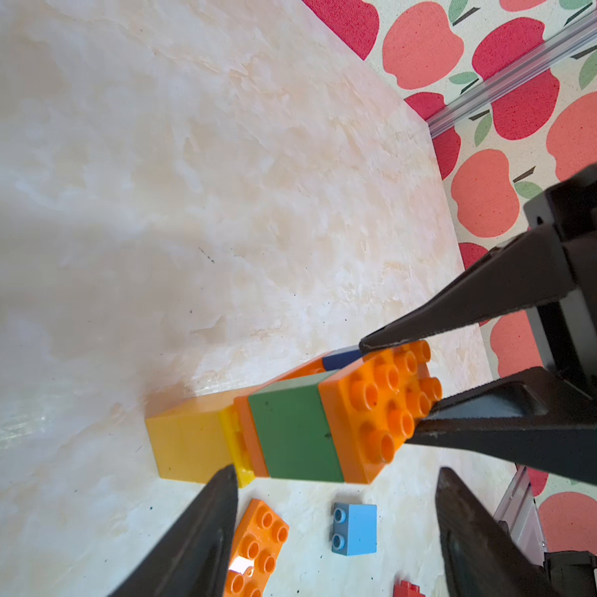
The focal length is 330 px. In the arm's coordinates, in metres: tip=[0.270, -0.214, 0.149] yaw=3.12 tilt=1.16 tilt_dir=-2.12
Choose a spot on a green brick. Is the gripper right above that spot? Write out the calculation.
Green brick: at (291, 424)
Going straight down, the gripper lands at: (138, 472)
Offset right in the image: about 0.003 m
Offset up in the image: about 0.016 m
Image right, in the arm's axes = (cos(yaw), sin(yaw)) = (cos(3.12), sin(3.12)) = (-1.000, 0.022)
Image up, in the arm's axes = (-sin(yaw), cos(yaw)) = (-0.022, -1.000)
Move = offset right * image right + offset up * image up = 0.003 * (-1.000, 0.022) + 0.016 * (-0.022, -1.000) = (-0.003, -0.016) m
Target = tip + move = (0.270, -0.214) + (-0.003, -0.016) = (0.267, -0.230) m
Length of the move = sqrt((-0.003)^2 + (-0.016)^2) = 0.016 m
Lined up (within 0.02 m)? 0.016 < 0.02, so yes
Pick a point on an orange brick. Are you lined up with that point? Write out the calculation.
Orange brick: at (381, 392)
Going straight down, the gripper lands at: (138, 472)
Offset right in the image: about 0.013 m
Offset up in the image: about 0.023 m
Image right, in the arm's axes = (cos(yaw), sin(yaw)) = (cos(3.12), sin(3.12)) = (-1.000, 0.022)
Image up, in the arm's axes = (-sin(yaw), cos(yaw)) = (-0.022, -1.000)
Move = offset right * image right + offset up * image up = 0.013 * (-1.000, 0.022) + 0.023 * (-0.022, -1.000) = (-0.014, -0.023) m
Target = tip + move = (0.270, -0.214) + (-0.014, -0.023) = (0.256, -0.237) m
Length of the move = sqrt((-0.014)^2 + (-0.023)^2) = 0.027 m
Lined up (within 0.02 m)? 0.027 >= 0.02, so no
